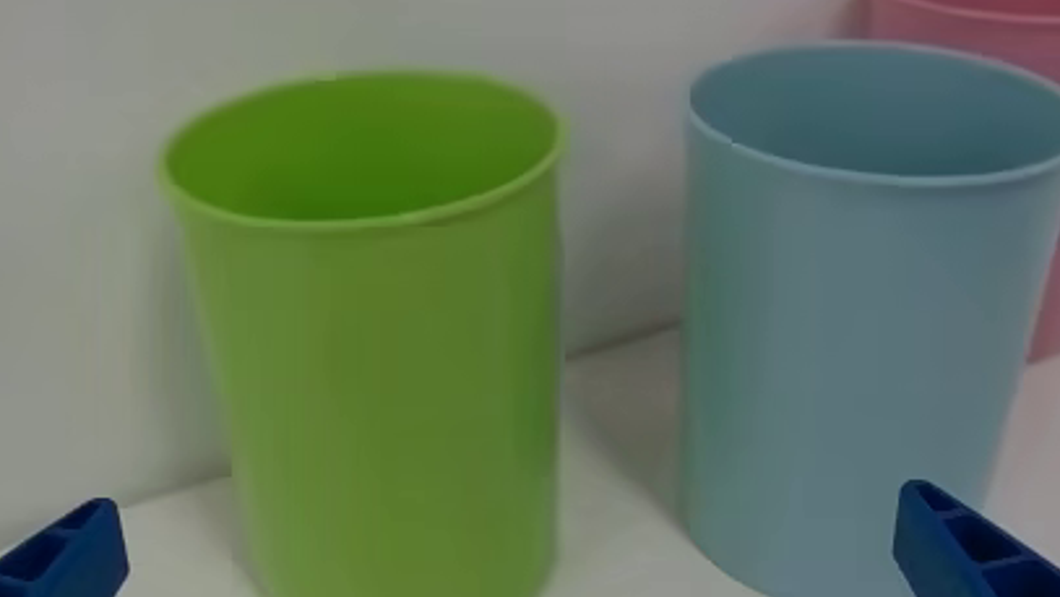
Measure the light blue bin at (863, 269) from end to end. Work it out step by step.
Physical size ≈ 26.9 cm
Opposite edges: (750, 584), (910, 47)
Size in the image = sqrt((910 - 750)^2 + (584 - 47)^2) = 560 px
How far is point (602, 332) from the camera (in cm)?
66.2
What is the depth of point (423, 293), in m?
0.372
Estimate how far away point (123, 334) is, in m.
0.513
